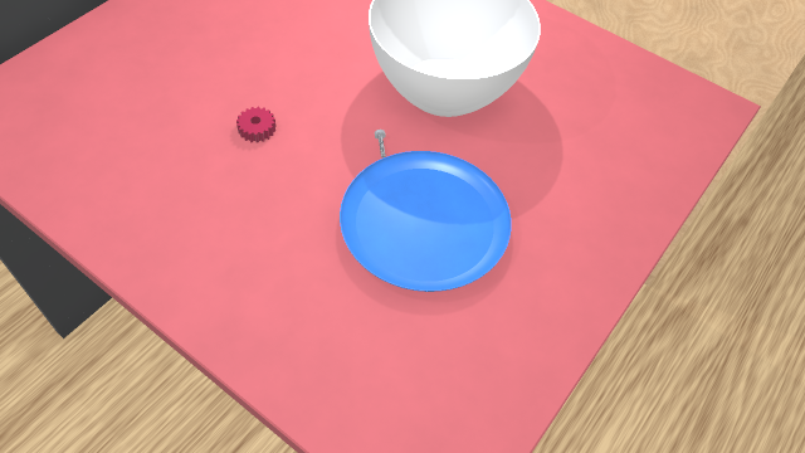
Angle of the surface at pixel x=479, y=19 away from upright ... 25 deg
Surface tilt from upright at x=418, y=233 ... 90 deg
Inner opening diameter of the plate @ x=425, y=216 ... 0.205 metres
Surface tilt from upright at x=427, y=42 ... 36 deg
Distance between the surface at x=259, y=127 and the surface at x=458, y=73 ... 0.297 metres
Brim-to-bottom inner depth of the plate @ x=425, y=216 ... 0.012 metres
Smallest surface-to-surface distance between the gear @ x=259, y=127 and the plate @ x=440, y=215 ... 0.137 metres
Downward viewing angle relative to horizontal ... 55 deg
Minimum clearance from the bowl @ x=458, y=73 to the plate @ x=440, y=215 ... 0.055 metres
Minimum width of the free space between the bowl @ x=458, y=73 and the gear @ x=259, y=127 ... 0.154 metres
